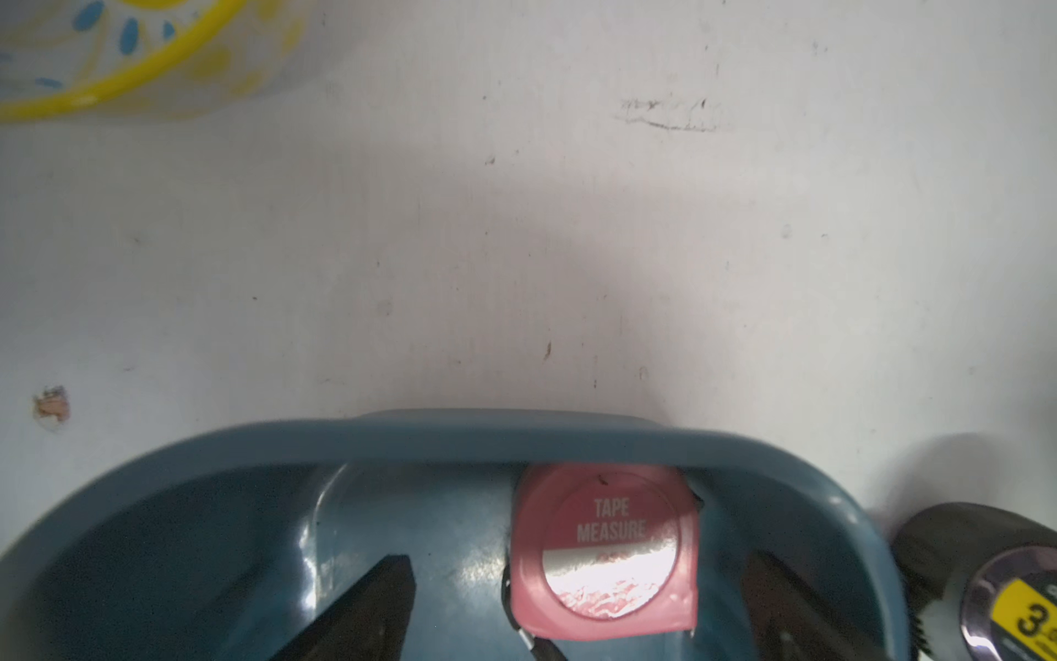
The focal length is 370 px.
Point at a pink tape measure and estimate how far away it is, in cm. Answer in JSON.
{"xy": [606, 543], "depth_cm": 10.0}
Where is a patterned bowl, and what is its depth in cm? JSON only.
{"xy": [114, 50], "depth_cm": 8.9}
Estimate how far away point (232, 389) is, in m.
0.119
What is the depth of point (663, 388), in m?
0.139
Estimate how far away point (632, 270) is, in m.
0.134
